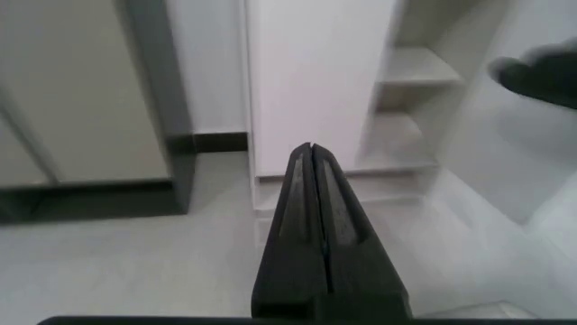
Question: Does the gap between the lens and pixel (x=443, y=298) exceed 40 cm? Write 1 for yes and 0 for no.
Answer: 1

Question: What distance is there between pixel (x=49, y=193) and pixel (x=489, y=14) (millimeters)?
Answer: roughly 1054 mm

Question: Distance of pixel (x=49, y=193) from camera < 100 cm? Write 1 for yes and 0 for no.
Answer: 1

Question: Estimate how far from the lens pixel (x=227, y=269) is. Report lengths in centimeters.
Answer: roughly 64 cm

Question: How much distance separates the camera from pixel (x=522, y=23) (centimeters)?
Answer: roughly 50 cm

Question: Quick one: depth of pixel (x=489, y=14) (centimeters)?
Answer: roughly 55 cm

